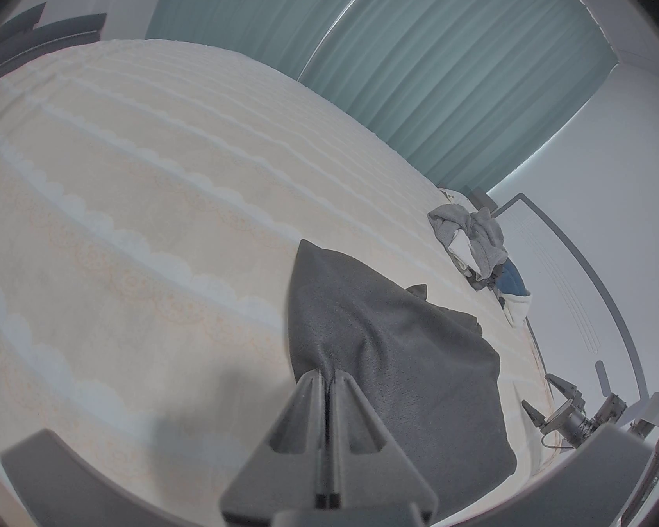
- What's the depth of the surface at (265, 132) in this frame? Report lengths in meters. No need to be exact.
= 0.25
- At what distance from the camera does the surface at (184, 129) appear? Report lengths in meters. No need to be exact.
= 0.16
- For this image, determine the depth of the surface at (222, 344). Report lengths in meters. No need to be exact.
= 0.09
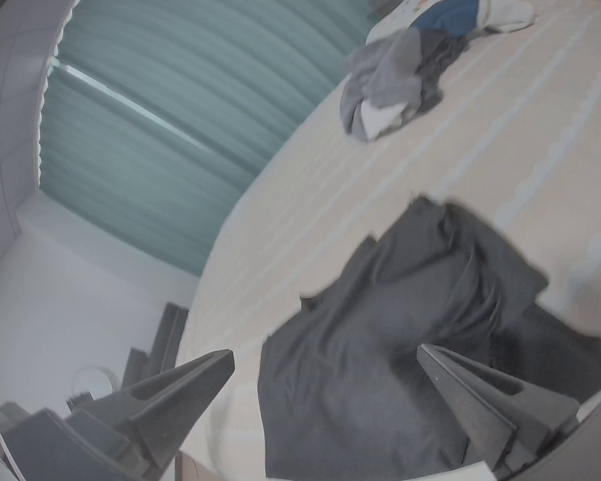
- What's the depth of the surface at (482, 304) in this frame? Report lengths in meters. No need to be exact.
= 0.10
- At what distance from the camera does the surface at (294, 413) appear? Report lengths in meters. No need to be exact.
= 0.17
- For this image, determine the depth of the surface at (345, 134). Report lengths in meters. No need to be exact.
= 0.46
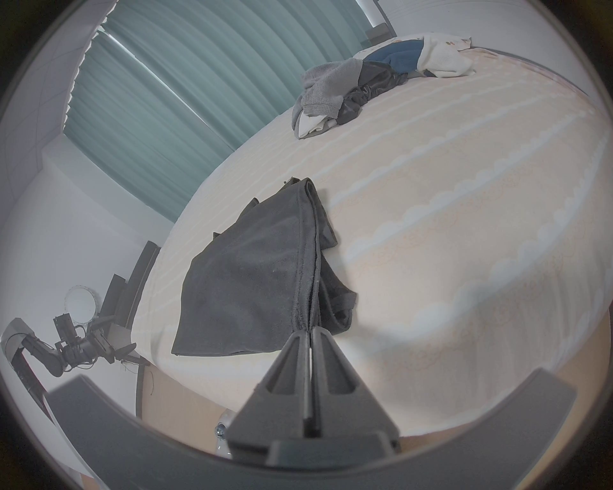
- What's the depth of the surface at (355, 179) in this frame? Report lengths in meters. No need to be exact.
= 0.19
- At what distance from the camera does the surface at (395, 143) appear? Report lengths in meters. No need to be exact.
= 0.18
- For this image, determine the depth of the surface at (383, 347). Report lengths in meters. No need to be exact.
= 0.09
